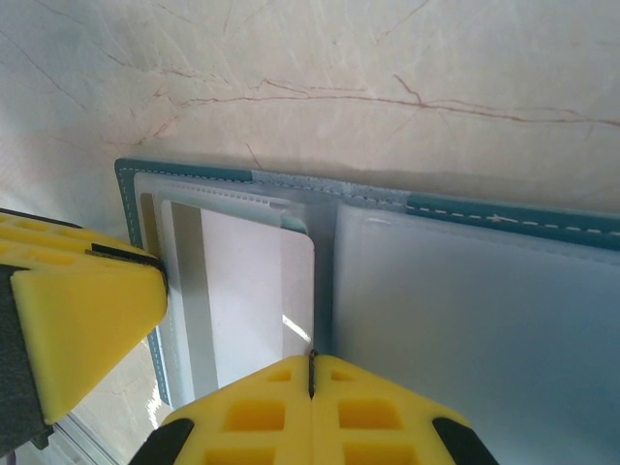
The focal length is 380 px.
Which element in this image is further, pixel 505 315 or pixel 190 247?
pixel 190 247

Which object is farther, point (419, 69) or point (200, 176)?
point (200, 176)

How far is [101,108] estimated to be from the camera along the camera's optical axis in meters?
0.125

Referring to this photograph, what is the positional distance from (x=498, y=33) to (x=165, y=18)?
0.081m

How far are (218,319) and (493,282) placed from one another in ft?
0.251

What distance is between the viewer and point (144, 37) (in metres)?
0.105

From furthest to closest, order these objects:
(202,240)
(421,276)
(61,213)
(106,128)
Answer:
(61,213), (106,128), (202,240), (421,276)

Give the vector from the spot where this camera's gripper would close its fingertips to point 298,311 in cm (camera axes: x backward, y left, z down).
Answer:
(-0.1, 0.3, -1.6)

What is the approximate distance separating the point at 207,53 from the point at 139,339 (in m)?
0.078

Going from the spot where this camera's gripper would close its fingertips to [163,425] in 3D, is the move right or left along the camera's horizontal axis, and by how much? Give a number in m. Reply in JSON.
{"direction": "left", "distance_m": 0.025}

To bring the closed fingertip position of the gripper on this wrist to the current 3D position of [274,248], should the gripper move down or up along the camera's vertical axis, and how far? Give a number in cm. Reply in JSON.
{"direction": "up", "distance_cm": 3.2}

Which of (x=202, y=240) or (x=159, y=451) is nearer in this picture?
(x=159, y=451)

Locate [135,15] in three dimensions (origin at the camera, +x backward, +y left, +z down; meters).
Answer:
(-0.104, 0.047, -0.060)

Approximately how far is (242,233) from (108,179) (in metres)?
0.073

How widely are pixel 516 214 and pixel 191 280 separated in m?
0.088

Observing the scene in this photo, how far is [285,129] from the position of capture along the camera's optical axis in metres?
0.092

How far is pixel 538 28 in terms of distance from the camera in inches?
2.40

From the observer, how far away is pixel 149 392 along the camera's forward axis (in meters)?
0.183

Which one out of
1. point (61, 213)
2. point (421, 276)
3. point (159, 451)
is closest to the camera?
point (159, 451)

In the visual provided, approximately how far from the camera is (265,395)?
70 millimetres

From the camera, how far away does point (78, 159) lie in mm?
143

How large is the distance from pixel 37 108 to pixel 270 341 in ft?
0.425

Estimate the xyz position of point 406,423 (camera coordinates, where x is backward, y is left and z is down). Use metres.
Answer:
(-0.062, -0.016, 0.031)

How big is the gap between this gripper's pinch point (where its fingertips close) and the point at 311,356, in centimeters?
0.6

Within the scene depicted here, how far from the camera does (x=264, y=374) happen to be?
0.258 ft

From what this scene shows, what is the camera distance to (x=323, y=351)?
9.8cm

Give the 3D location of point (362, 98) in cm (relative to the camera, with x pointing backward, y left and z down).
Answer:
(-8.0, -1.2, -2.8)
